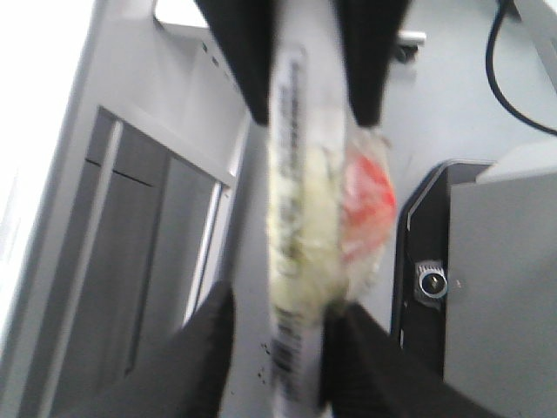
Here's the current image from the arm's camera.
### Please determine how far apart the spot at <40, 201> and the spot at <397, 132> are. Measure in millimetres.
921 mm

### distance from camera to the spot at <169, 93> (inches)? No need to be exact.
18 in

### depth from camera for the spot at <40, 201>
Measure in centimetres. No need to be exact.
27 cm

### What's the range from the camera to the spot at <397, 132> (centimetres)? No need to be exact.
106 cm

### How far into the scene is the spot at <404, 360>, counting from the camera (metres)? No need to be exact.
0.08 m

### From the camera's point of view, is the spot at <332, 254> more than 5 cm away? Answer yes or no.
Yes

